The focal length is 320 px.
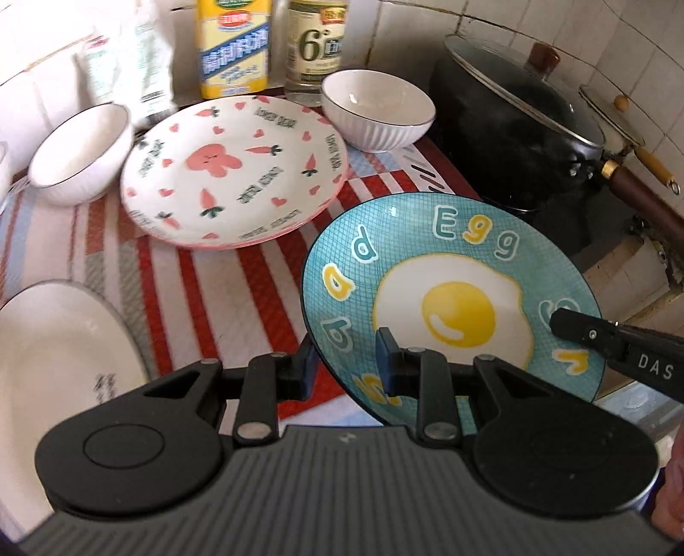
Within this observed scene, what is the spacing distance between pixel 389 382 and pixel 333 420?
110 millimetres

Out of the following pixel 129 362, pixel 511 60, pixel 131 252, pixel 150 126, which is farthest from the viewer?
pixel 511 60

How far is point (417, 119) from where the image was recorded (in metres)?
0.305

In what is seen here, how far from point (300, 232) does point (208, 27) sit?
225mm

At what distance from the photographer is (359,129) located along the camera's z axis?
285mm

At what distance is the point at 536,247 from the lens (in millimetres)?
217

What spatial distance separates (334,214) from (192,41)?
0.261 meters

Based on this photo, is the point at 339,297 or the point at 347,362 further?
the point at 339,297

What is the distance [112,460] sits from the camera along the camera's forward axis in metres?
0.042

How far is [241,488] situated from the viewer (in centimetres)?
4.4

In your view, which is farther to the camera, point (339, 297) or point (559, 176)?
point (559, 176)

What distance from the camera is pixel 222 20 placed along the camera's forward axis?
217 millimetres

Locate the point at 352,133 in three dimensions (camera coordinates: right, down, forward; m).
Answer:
(0.006, -0.132, 0.294)

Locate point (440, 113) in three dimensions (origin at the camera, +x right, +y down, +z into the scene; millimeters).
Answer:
(121, -198, 362)

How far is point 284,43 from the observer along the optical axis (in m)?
0.309

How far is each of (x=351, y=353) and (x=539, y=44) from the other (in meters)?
0.437

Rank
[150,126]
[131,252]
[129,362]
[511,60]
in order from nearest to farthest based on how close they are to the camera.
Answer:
[129,362] → [131,252] → [150,126] → [511,60]

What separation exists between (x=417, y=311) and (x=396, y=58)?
16.12 inches

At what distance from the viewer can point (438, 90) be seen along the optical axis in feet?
1.160

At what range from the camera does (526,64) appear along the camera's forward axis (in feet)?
1.027

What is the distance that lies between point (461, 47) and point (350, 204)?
25.9 centimetres

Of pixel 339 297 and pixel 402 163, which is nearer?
pixel 339 297

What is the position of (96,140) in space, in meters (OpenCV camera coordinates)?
(-0.250, -0.129, 0.228)
